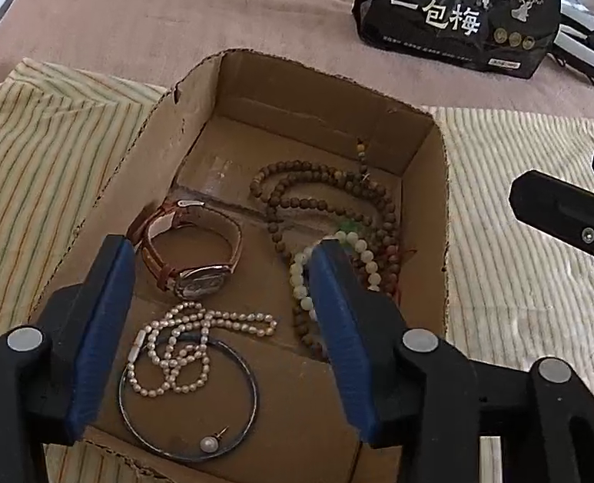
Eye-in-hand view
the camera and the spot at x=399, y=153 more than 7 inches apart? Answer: yes
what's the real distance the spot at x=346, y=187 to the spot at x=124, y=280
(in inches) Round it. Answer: 10
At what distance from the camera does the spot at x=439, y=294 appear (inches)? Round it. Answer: 9
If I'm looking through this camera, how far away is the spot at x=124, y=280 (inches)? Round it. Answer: 4
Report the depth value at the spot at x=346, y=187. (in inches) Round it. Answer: 13
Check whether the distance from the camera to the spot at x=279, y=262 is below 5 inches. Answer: no
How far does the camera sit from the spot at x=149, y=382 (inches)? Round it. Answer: 9
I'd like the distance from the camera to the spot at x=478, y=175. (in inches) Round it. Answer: 15
